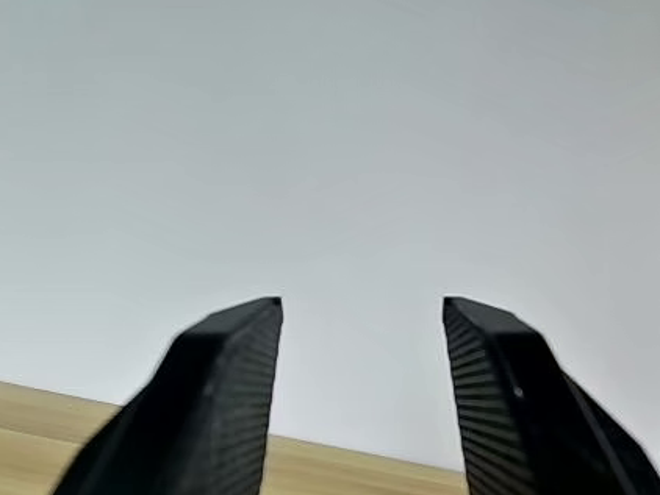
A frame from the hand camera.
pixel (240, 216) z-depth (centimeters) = 62.5
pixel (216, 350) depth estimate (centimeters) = 6.7
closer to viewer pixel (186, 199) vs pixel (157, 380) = pixel (157, 380)
